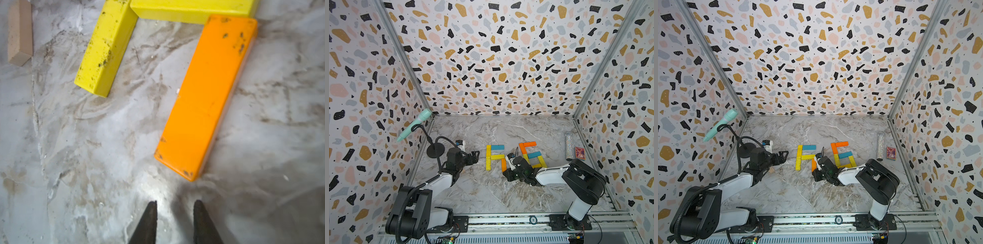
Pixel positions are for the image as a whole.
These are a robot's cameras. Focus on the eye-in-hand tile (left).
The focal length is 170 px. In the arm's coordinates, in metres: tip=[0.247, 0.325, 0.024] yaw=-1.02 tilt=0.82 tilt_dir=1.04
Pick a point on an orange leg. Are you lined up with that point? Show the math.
Orange leg: pixel (206, 97)
Going straight down, the gripper lands at: (182, 207)
Offset right in the picture ≈ 0.022 m
Offset up in the picture ≈ 0.057 m
Picture right, in the arm's axes = (cos(yaw), sin(yaw)) = (cos(-1.02), sin(-1.02)) = (0.523, -0.852)
Picture up, in the arm's axes = (-sin(yaw), cos(yaw)) = (0.852, 0.523)
Move = offset right · picture right + offset up · picture up = 0.022 · (0.523, -0.852) + 0.057 · (0.852, 0.523) = (0.060, 0.011) m
New position = tip + move = (0.247, 0.325) + (0.060, 0.011) = (0.307, 0.336) m
Distance to move = √(0.060² + 0.011²) = 0.061 m
Lined up (within 0.02 m)? 0.061 ≥ 0.02, so no
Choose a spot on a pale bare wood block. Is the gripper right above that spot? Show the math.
Pale bare wood block: pixel (20, 31)
Going straight down, the gripper lands at: (182, 207)
Offset right in the picture ≈ -0.212 m
Offset up in the picture ≈ 0.169 m
Picture right, in the arm's axes = (cos(yaw), sin(yaw)) = (cos(-1.02), sin(-1.02)) = (0.523, -0.852)
Picture up, in the arm's axes = (-sin(yaw), cos(yaw)) = (0.852, 0.523)
Move = offset right · picture right + offset up · picture up = -0.212 · (0.523, -0.852) + 0.169 · (0.852, 0.523) = (0.033, 0.269) m
New position = tip + move = (0.247, 0.325) + (0.033, 0.269) = (0.280, 0.594) m
Distance to move = √(0.033² + 0.269²) = 0.271 m
Lined up (within 0.02 m)? 0.271 ≥ 0.02, so no
